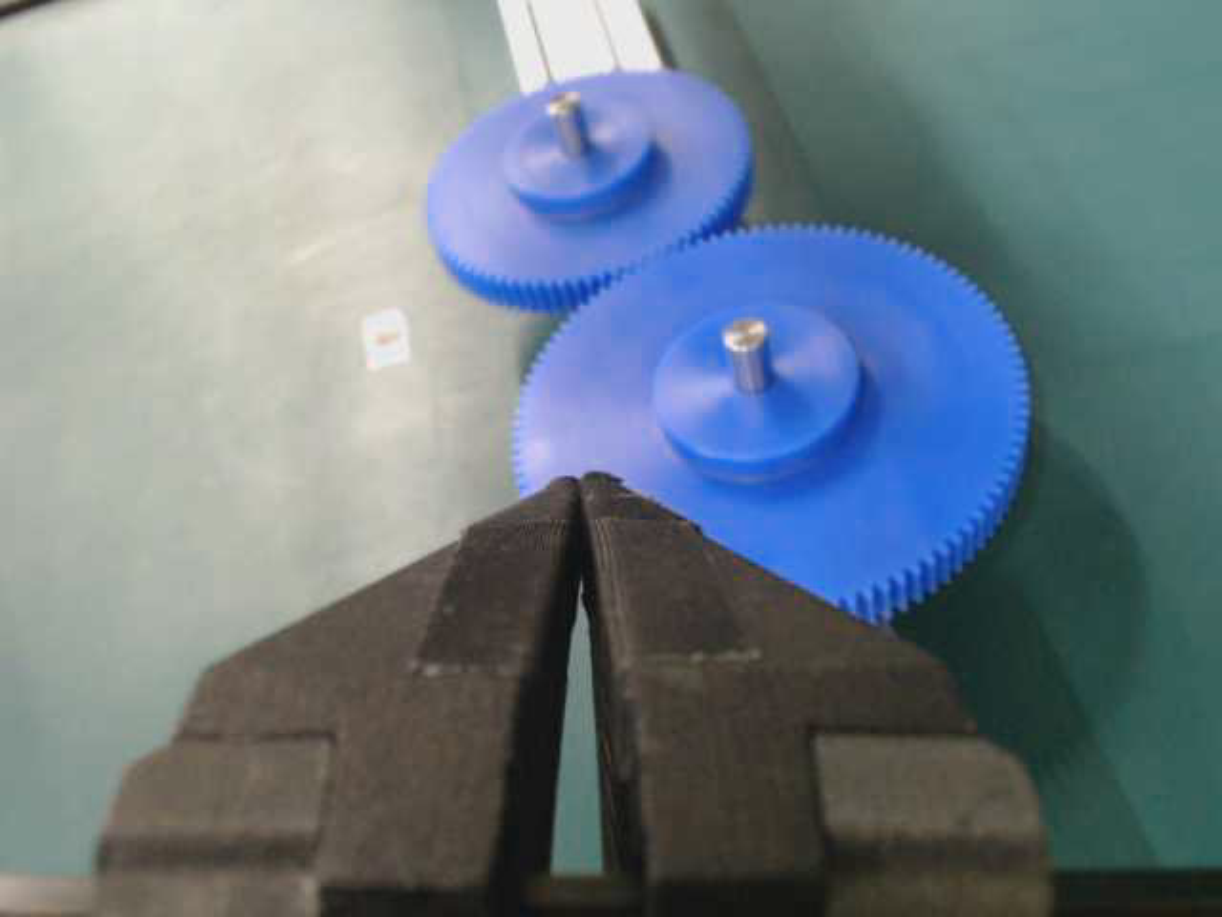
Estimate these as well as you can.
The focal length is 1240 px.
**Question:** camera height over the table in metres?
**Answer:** Approx. 0.324 m.

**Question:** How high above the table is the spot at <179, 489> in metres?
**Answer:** Approx. 0.000 m.

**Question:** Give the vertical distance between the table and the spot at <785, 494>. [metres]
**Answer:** Approx. 0.051 m.

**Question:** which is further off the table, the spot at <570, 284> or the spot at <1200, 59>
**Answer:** The spot at <570, 284>.

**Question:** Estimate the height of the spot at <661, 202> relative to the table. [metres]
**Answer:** Approx. 0.051 m.

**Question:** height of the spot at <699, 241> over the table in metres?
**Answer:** Approx. 0.053 m.

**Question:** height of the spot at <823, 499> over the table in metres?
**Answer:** Approx. 0.051 m.

